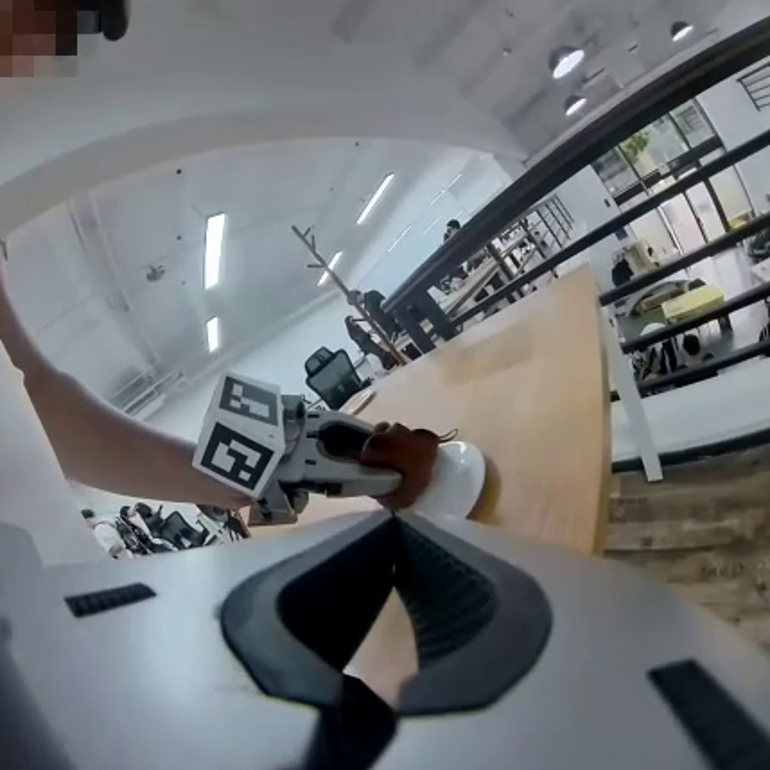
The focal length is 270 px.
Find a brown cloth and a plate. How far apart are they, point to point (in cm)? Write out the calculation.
Brown cloth: pixel (404, 449), depth ≈ 26.6 cm
Plate: pixel (460, 469), depth ≈ 26.9 cm
Offset in the image plane ≈ 6.2 cm
Depth offset = 26.9 - 26.6 = 0.3 cm
Total distance = √(offset in the image plane² + depth offset²) = √(6.2² + 0.3²) = 6.2 cm
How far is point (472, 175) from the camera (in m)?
4.02
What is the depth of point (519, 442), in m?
0.25
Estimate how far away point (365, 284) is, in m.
5.14
